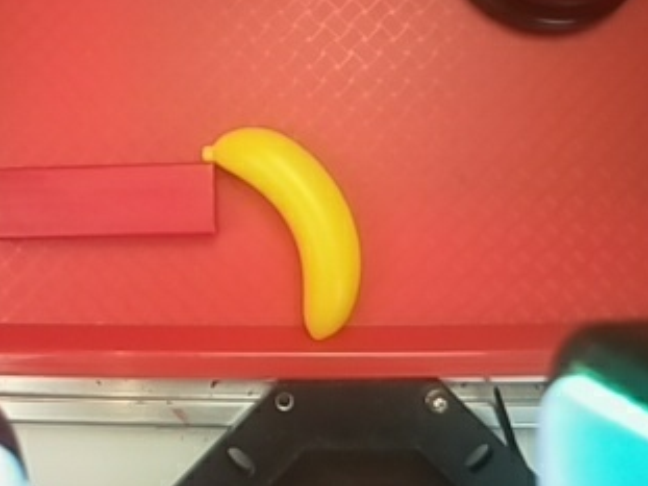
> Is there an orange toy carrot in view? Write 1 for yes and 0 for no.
0
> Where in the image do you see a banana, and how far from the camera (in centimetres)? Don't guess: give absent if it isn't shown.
<305, 228>, 27 cm
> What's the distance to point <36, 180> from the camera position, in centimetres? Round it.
About 27 cm from the camera.
